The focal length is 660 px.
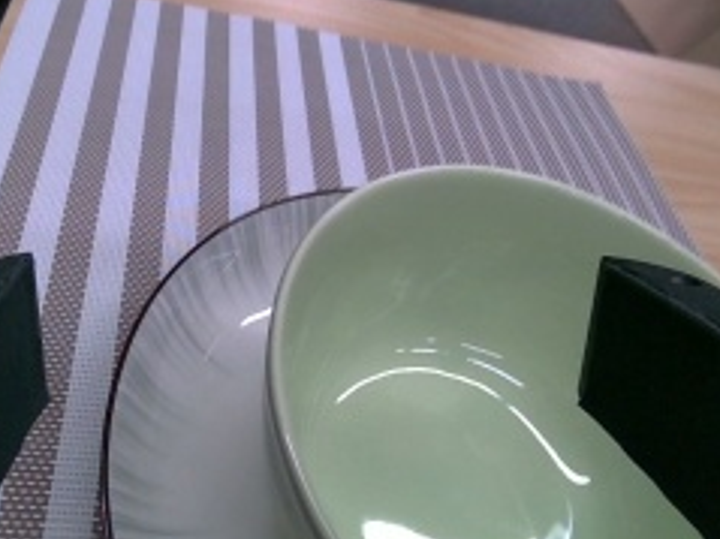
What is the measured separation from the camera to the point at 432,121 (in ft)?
1.010

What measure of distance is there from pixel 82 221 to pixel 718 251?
0.272m

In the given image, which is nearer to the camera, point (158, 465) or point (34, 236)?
point (158, 465)

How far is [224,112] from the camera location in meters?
0.265

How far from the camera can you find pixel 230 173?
0.799 feet

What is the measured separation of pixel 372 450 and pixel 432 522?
2.4 centimetres

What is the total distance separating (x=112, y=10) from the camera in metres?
0.284

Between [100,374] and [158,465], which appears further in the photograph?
[100,374]

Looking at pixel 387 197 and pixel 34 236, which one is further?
pixel 34 236

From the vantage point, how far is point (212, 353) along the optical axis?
17.9 centimetres

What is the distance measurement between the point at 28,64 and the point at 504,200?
0.637ft

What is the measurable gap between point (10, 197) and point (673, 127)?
0.336 metres

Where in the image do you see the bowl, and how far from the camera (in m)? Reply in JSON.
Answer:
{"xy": [504, 389], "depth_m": 0.209}

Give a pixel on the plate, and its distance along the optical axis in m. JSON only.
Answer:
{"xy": [200, 420], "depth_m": 0.169}

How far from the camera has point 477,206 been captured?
0.171 meters

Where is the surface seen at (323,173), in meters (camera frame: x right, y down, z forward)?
(-0.015, -0.038, 0.261)

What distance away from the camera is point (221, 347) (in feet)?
0.596

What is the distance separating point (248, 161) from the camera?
0.826 ft

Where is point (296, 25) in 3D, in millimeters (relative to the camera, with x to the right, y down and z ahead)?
(-32, -122, 324)
